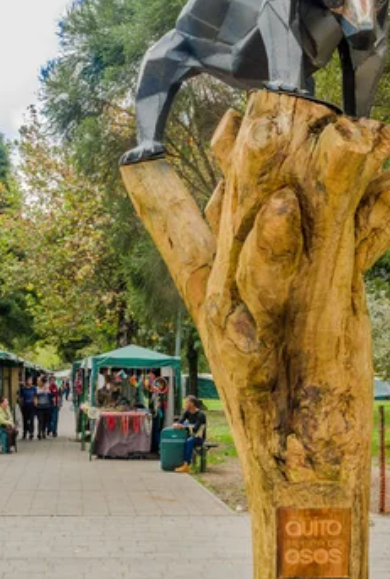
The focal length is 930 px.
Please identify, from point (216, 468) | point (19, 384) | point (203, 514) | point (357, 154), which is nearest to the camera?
point (357, 154)

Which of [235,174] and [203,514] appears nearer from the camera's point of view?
[235,174]

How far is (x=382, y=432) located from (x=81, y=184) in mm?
20142

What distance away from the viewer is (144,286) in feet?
84.6

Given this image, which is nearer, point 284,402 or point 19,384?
point 284,402

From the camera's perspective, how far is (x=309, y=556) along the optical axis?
4779 mm

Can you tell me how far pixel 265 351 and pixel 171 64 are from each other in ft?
6.59

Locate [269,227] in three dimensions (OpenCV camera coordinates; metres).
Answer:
(0.34, -0.28, 4.22)

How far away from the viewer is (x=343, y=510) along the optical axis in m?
4.81

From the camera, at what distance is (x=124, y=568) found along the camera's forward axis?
328 inches

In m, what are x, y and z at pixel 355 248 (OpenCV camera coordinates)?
(0.82, -0.21, 4.72)

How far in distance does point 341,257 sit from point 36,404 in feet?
72.9

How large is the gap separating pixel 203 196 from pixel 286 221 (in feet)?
57.0

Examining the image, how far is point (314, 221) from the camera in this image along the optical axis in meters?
4.44

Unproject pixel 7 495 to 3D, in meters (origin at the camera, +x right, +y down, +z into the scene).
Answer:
(-2.67, 2.94, 13.37)

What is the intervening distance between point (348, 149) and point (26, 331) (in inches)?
1317

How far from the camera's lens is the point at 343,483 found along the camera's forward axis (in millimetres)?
4807

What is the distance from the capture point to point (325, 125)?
14.1 feet

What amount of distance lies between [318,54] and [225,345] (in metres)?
1.71

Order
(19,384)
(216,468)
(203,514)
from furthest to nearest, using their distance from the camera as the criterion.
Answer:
(19,384)
(216,468)
(203,514)

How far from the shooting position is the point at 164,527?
1057 cm

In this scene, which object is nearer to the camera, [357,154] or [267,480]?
[357,154]

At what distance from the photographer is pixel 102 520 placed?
1108cm
